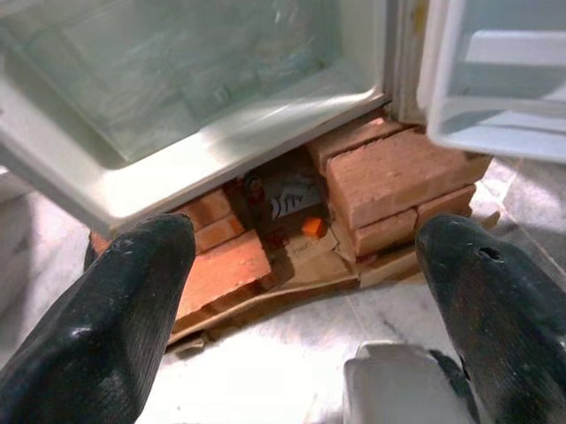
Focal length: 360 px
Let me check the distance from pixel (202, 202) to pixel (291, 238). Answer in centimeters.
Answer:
about 20.2 cm
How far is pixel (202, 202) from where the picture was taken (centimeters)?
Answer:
about 52.6 cm
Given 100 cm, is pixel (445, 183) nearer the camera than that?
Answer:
yes
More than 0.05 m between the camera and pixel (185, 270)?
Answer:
yes
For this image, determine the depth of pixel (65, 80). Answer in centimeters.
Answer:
about 39.3 cm
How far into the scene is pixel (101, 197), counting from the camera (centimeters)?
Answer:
about 46.0 cm
